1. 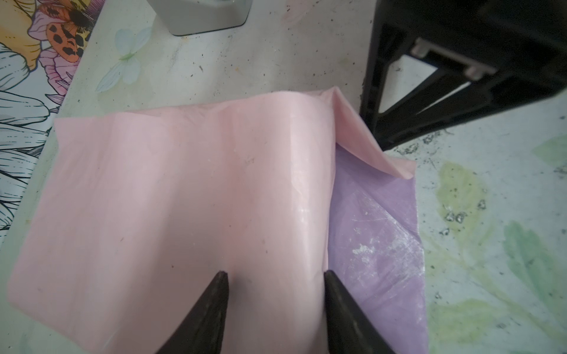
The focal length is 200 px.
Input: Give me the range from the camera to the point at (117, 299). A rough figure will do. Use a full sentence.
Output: Measured from the camera, the point at (117, 299) is 11 cm away.
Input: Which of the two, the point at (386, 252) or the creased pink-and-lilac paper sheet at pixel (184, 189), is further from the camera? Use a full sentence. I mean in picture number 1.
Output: Between the point at (386, 252) and the creased pink-and-lilac paper sheet at pixel (184, 189), the object deeper in the scene is the point at (386, 252).
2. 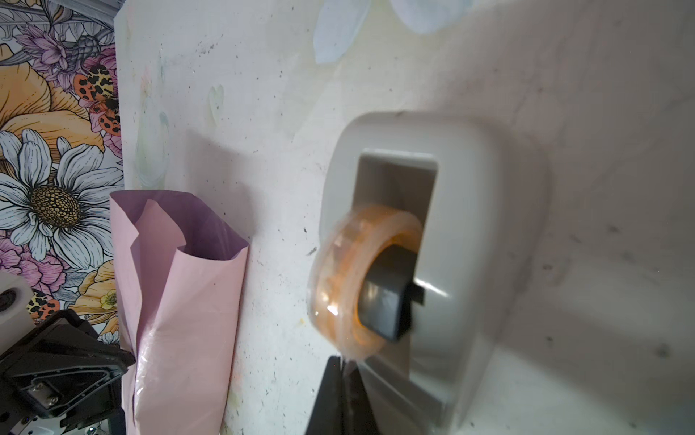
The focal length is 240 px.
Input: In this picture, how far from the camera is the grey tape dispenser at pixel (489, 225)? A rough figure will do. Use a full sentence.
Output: From where the picture was taken, the grey tape dispenser at pixel (489, 225) is about 5 cm away.
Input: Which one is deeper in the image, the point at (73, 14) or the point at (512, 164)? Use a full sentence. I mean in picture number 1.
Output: Comparing the point at (512, 164) with the point at (73, 14), the object at greater depth is the point at (73, 14).
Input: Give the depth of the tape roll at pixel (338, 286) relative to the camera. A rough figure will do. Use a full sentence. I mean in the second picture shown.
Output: The camera depth at the tape roll at pixel (338, 286) is 6 cm.
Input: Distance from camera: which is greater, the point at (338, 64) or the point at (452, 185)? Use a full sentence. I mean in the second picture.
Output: Checking the point at (338, 64) against the point at (452, 185), the farther from the camera turns out to be the point at (338, 64).
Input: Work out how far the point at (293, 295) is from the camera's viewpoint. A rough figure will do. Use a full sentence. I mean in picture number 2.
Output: The distance between the lens and the point at (293, 295) is 18 cm.
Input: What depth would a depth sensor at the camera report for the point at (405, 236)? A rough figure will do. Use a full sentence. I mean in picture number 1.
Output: In camera coordinates, the point at (405, 236) has a depth of 14 cm.
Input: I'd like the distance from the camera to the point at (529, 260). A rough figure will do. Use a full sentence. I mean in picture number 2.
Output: The distance between the lens and the point at (529, 260) is 8 cm.
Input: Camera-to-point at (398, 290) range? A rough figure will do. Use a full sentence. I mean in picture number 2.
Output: The range from the camera to the point at (398, 290) is 6 cm.
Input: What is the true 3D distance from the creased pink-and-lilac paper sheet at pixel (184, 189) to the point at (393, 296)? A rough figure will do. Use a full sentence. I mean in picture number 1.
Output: The estimated distance from the point at (393, 296) to the creased pink-and-lilac paper sheet at pixel (184, 189) is 15 cm.
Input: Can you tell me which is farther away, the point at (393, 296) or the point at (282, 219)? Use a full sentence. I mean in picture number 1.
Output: Looking at the point at (393, 296) and the point at (282, 219), the one further back is the point at (393, 296).
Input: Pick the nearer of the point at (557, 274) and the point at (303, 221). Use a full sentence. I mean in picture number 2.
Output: Of the two, the point at (557, 274) and the point at (303, 221), the one nearest the camera is the point at (557, 274).
